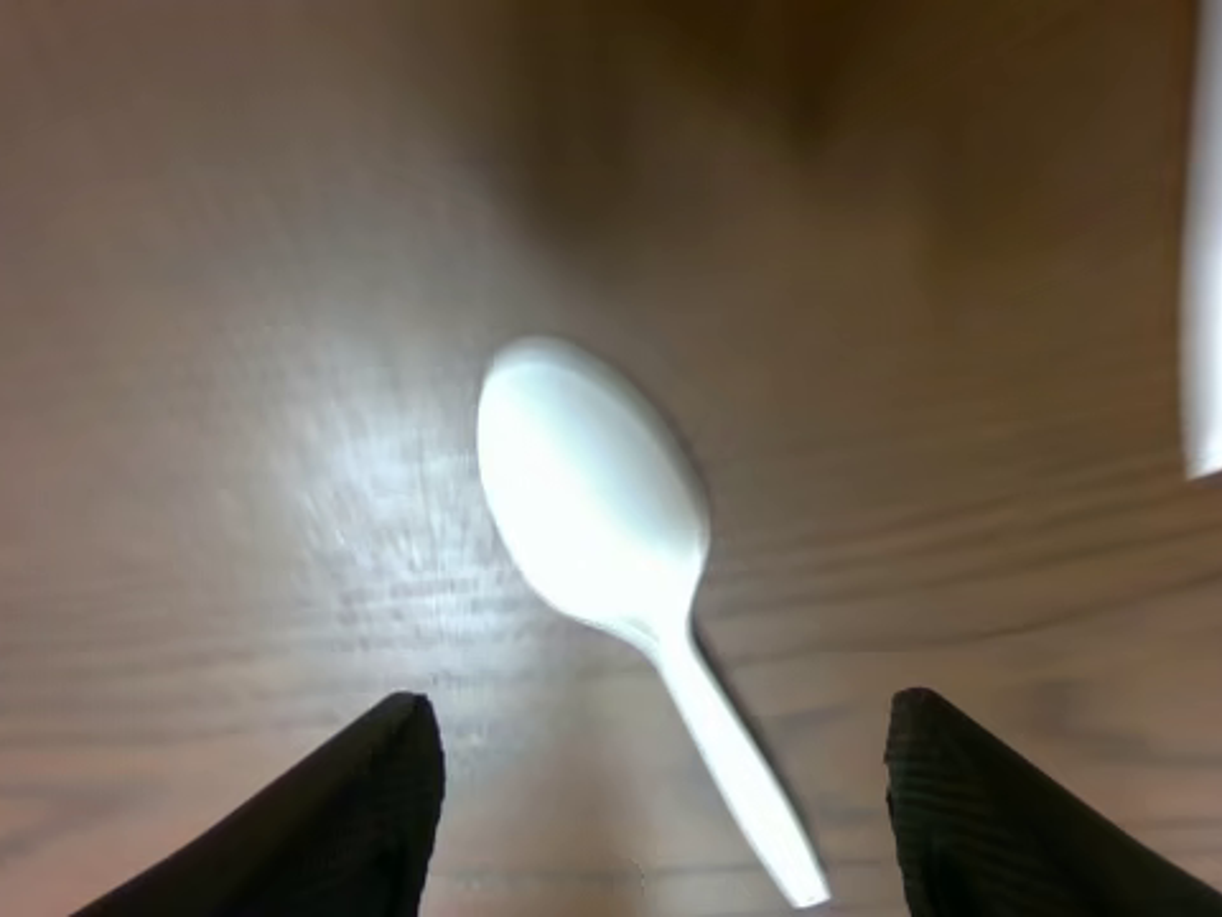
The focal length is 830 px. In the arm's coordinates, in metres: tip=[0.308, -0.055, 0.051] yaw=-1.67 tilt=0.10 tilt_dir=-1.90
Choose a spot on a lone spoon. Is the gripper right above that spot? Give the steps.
Lone spoon: at (594, 497)
Where the gripper would land: (614, 474)
Error right in the image ≈ -0.003 m
Error up in the image ≈ -0.005 m
Image right, in the arm's axes = (cos(yaw), sin(yaw)) = (cos(-1.67), sin(-1.67)) = (-0.099, -0.995)
Image up, in the arm's axes = (-sin(yaw), cos(yaw)) = (0.995, -0.099)
Move = error right * image right + error up * image up = -0.003 * (-0.099, -0.995) + (-0.005) * (0.995, -0.099) = (-0.005, 0.003) m
Target = tip + move = (0.308, -0.055) + (-0.005, 0.003) = (0.303, -0.052) m
Length of the move = sqrt((-0.005)^2 + 0.003^2) = 0.006 m
Lined up (within 0.02 m)? 0.006 < 0.02, so yes
